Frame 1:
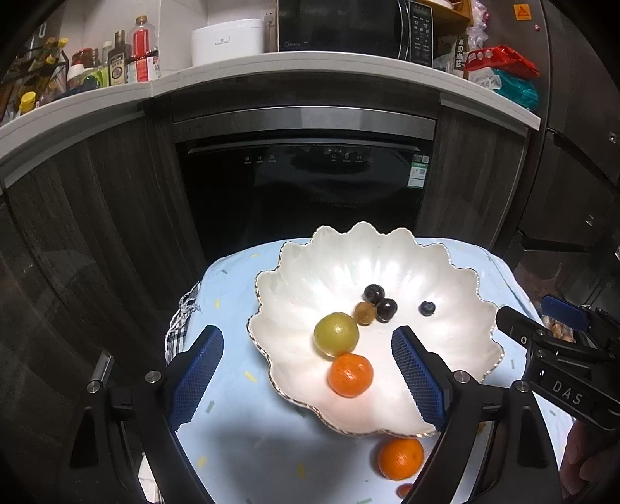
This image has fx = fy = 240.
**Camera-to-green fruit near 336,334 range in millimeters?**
223

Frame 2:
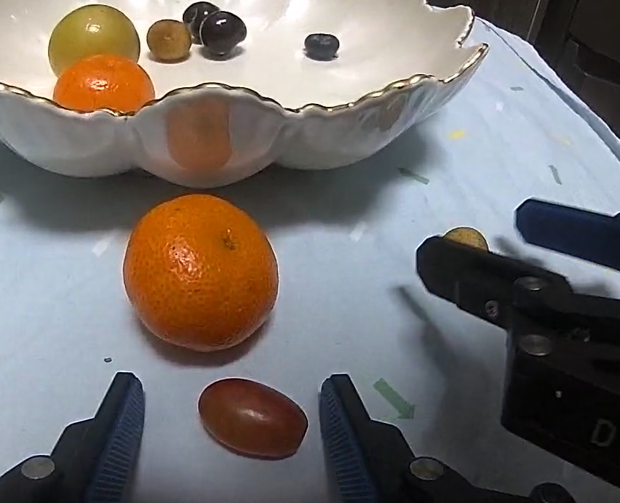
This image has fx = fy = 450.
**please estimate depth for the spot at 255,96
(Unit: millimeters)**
106

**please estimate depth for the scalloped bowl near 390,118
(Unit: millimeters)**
139

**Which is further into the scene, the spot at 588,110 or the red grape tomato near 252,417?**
spot at 588,110

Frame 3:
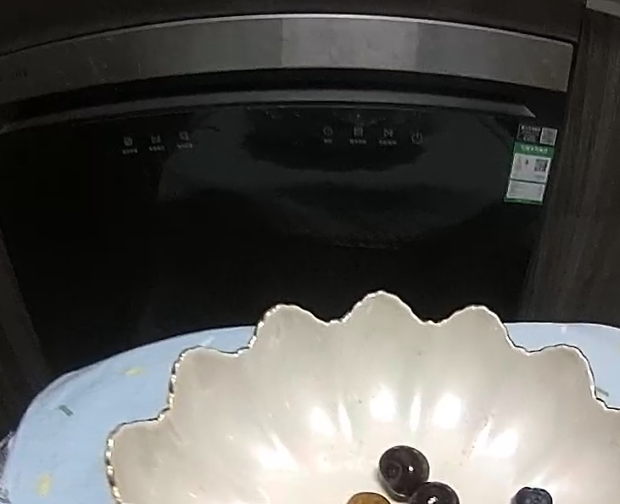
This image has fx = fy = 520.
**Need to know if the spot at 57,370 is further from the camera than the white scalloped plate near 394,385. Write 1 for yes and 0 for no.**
1

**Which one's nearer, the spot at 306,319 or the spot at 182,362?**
spot at 182,362

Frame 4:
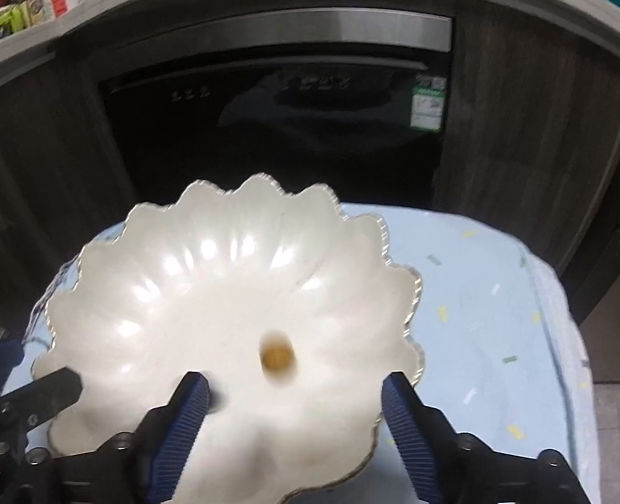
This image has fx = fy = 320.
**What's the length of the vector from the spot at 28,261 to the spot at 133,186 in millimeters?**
282

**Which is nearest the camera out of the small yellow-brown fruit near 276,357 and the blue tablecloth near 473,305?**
small yellow-brown fruit

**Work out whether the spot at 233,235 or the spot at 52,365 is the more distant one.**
spot at 233,235

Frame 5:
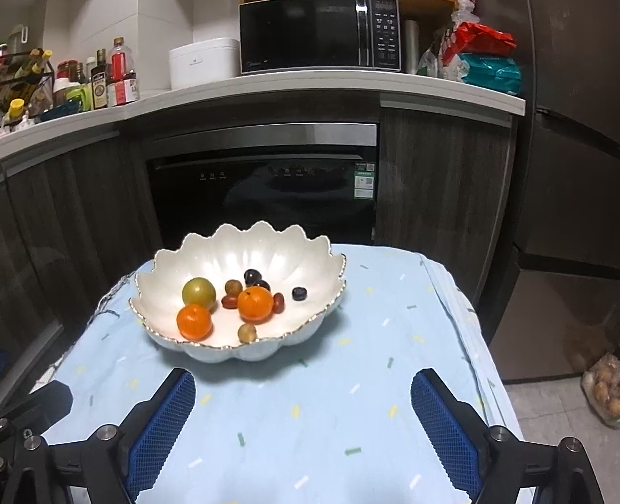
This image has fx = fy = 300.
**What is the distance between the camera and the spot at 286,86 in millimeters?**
535

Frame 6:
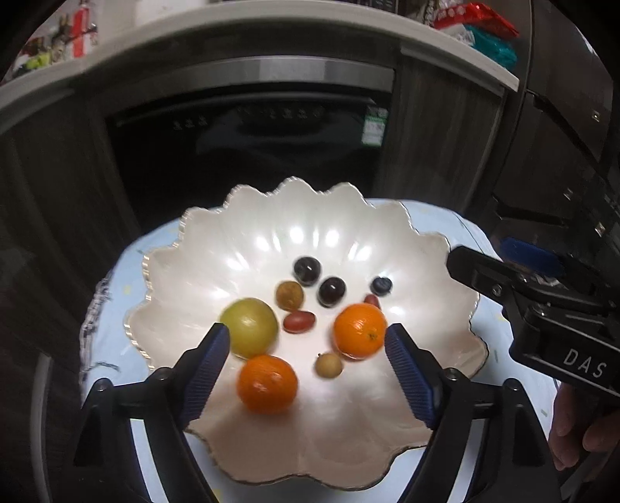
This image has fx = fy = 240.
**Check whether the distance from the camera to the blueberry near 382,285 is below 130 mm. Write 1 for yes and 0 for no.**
0

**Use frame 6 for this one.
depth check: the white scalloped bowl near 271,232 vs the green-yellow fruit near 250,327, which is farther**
white scalloped bowl

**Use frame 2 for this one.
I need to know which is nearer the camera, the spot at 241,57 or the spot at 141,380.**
spot at 141,380

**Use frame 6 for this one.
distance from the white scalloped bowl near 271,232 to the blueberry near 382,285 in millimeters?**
132

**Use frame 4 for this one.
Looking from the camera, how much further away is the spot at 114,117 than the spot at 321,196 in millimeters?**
213

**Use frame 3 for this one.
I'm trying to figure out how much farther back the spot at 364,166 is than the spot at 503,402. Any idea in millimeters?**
206

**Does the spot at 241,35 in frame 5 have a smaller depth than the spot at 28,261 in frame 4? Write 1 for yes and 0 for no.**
0

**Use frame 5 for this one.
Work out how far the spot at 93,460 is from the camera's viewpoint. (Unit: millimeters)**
47

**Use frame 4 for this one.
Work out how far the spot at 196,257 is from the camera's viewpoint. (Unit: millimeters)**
293

